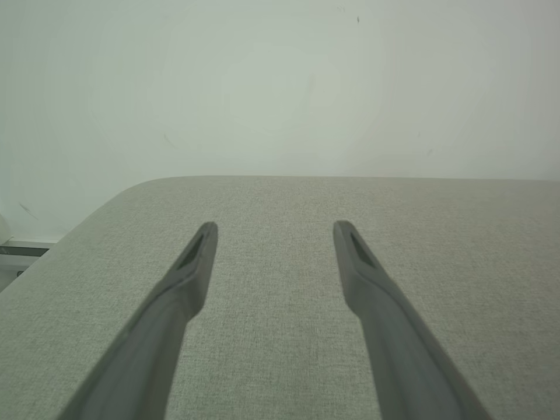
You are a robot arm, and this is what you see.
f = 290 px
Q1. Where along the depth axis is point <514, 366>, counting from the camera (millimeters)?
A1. 193 millimeters

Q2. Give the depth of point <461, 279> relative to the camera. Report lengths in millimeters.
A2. 259 millimeters

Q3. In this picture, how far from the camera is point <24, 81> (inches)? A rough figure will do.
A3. 23 inches

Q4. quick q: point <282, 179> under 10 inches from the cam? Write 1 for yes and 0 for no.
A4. 0

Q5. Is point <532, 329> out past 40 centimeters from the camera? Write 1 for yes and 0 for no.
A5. 0

